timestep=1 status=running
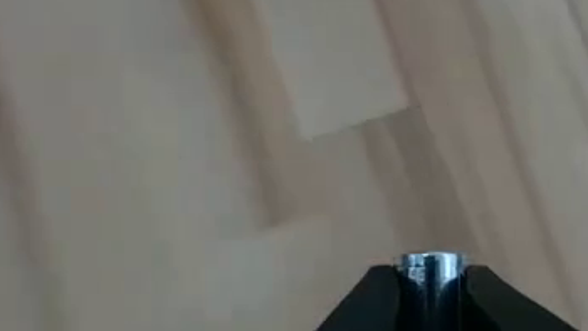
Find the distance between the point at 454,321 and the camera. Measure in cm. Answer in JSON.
{"value_cm": 8.8}
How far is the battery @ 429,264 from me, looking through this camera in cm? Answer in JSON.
{"value_cm": 8.9}
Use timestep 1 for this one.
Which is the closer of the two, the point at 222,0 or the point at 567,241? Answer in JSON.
{"value": "point at 567,241"}
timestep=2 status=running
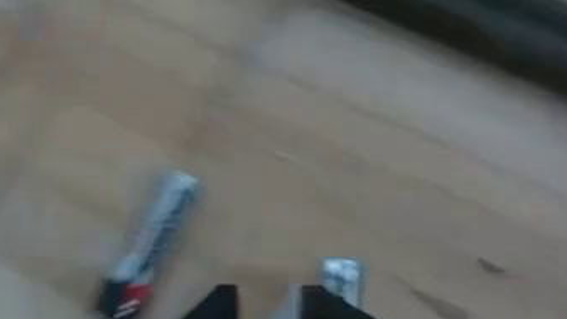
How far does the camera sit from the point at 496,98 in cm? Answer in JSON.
{"value_cm": 19.9}
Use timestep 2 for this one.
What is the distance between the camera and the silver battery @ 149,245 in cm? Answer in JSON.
{"value_cm": 17.4}
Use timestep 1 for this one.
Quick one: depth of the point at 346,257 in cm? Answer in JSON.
{"value_cm": 18.7}
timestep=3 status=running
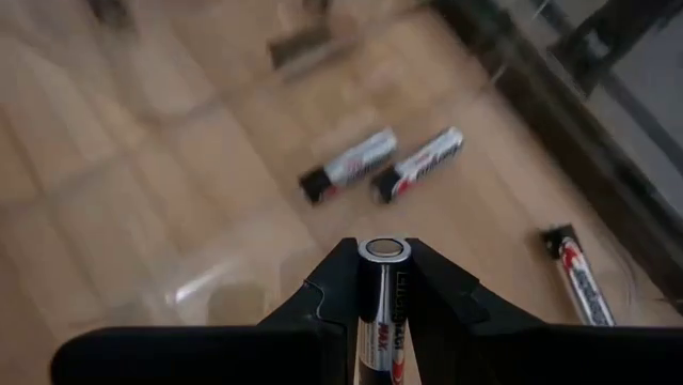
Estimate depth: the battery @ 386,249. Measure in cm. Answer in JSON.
{"value_cm": 9.4}
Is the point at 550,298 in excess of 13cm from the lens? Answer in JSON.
{"value": true}
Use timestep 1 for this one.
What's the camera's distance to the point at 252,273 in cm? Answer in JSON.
{"value_cm": 18.8}
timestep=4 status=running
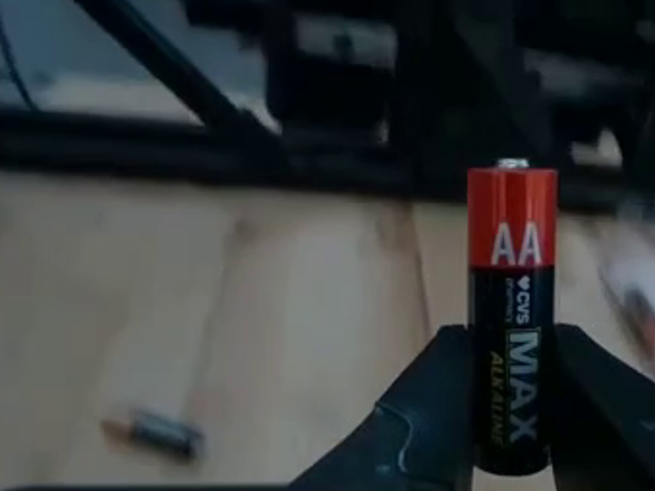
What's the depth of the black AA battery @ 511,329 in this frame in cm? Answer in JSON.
{"value_cm": 9.0}
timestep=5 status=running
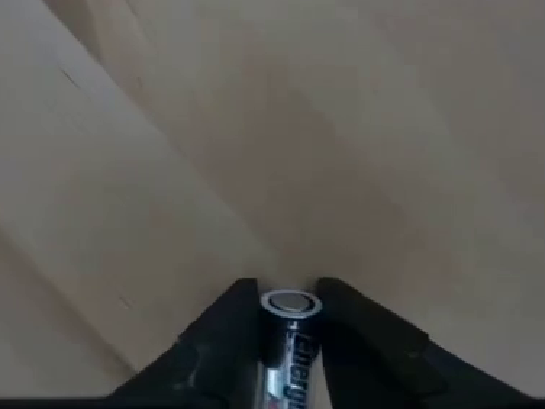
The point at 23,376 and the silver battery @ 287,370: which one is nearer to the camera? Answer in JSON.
{"value": "silver battery @ 287,370"}
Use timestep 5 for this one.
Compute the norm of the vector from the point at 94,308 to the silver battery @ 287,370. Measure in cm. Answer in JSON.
{"value_cm": 4.9}
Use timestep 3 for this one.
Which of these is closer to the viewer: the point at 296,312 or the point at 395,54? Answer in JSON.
{"value": "point at 296,312"}
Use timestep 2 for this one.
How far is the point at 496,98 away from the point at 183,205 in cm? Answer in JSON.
{"value_cm": 11.2}
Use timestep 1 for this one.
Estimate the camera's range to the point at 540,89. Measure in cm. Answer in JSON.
{"value_cm": 19.4}
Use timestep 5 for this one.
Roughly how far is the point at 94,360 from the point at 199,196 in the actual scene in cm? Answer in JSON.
{"value_cm": 4.9}
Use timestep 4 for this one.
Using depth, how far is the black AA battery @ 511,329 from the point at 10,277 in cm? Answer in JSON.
{"value_cm": 39.9}
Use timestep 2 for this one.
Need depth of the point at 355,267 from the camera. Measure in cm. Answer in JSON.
{"value_cm": 17.8}
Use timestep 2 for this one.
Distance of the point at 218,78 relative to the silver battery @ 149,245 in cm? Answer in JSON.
{"value_cm": 6.3}
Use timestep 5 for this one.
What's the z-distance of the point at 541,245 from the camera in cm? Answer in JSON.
{"value_cm": 10.3}
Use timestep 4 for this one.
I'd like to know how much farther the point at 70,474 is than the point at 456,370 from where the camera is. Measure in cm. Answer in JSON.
{"value_cm": 23.0}
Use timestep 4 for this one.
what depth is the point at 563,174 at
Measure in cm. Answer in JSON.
{"value_cm": 53.9}
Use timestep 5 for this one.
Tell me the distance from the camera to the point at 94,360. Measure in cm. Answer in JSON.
{"value_cm": 11.2}
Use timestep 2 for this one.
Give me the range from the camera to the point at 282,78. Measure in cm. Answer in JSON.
{"value_cm": 19.5}
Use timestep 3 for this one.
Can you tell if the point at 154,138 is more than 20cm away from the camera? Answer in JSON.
{"value": false}
